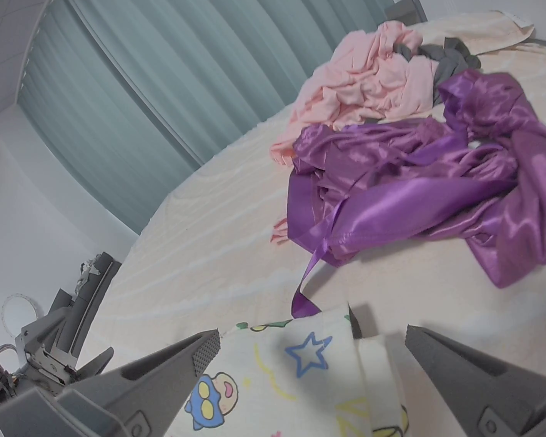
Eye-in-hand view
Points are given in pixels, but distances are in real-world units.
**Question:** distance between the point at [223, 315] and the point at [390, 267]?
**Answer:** Approximately 16.8 cm.

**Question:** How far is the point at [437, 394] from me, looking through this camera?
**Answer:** Approximately 5.4 cm.

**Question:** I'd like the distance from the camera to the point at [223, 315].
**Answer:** Approximately 19.5 cm.

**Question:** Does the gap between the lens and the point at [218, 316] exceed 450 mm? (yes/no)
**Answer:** No.

